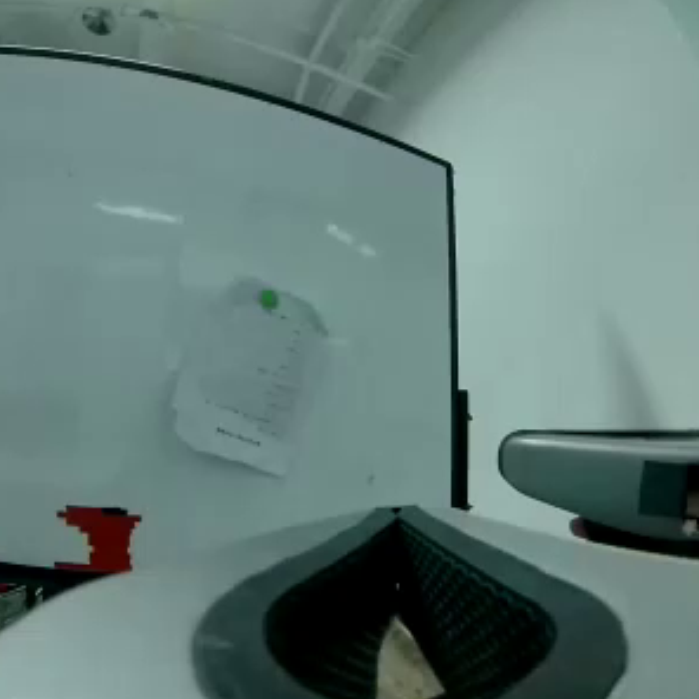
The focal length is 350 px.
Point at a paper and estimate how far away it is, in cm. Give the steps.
Location: (251, 369)
Edges: (221, 458), (277, 289)
Apparent size = √((277 − 221)² + (458 − 289)²) = 178 px
Physical size ≈ 29.7 cm
Depth = focal length × physical size / apparent size = 350 × 29.7 / 178 = 58.4 cm
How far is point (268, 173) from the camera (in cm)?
62.8
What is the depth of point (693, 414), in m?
0.678
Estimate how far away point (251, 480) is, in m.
0.541
